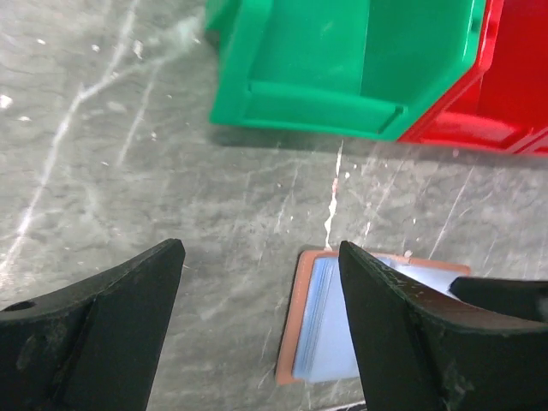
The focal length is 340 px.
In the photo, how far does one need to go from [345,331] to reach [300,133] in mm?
152

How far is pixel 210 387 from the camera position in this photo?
232mm

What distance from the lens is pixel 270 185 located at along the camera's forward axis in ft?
0.720

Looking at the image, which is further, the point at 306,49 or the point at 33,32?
the point at 306,49

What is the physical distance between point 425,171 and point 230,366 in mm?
212

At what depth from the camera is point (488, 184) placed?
1.009 ft

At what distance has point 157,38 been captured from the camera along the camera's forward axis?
0.177m

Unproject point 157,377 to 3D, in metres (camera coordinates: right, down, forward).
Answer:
(-0.075, 0.109, 0.214)

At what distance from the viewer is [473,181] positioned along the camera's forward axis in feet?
0.980

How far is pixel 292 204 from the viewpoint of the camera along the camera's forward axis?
0.751 feet

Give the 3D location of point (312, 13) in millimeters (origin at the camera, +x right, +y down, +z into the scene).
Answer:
(24, -121, 208)

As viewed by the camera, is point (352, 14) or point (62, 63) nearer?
point (62, 63)

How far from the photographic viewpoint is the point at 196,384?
0.745 ft

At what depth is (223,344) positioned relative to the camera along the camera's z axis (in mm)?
229

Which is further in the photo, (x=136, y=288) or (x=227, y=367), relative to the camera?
(x=227, y=367)

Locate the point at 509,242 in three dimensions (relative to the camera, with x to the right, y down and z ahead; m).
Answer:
(0.242, 0.036, 0.339)

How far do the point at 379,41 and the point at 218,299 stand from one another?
0.649 feet

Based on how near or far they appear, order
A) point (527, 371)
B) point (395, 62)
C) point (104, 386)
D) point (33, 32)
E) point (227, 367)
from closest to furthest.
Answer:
point (527, 371) → point (104, 386) → point (33, 32) → point (395, 62) → point (227, 367)

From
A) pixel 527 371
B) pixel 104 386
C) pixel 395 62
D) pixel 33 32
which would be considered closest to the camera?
pixel 527 371

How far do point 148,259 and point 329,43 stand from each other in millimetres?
180

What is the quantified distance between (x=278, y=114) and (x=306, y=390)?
0.713 feet

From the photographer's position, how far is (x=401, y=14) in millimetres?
199
